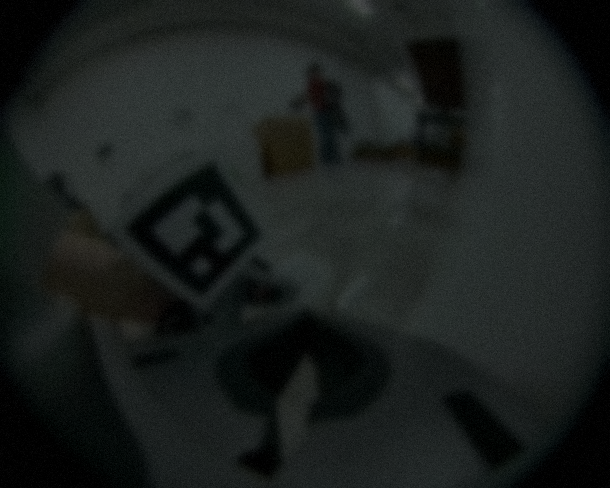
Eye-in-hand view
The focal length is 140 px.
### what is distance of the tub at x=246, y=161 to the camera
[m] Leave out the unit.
1.26

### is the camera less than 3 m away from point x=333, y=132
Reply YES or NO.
YES.

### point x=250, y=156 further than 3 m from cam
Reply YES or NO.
NO.

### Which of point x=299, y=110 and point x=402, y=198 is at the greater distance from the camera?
point x=299, y=110

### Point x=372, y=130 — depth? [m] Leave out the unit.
3.23

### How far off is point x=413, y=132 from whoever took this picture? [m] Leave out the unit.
4.46

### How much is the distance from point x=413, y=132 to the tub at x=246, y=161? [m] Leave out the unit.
7.19

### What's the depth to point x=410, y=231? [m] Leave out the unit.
0.38

